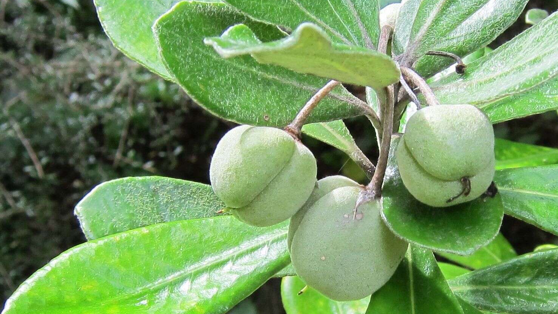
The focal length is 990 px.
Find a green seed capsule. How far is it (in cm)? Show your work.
Pixel: (343, 245)
Opposite edges: (310, 202), (377, 288)
Apparent size = √((377 − 310)² + (288 − 202)²) = 109 px
True size ≈ 2.4 cm
Distance = focal length × true size ÷ apparent size = 990 × 2.4 ÷ 109 = 21.8 cm
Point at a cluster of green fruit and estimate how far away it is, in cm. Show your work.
Pixel: (340, 202)
Opposite edges: (234, 214), (494, 165)
Apparent size = √((494 − 234)² + (214 − 165)²) = 265 px
True size ≈ 5.6 cm
Distance = focal length × true size ÷ apparent size = 990 × 5.6 ÷ 265 = 20.9 cm
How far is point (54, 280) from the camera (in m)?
0.21
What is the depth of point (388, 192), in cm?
21.7
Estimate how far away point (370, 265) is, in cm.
21.8
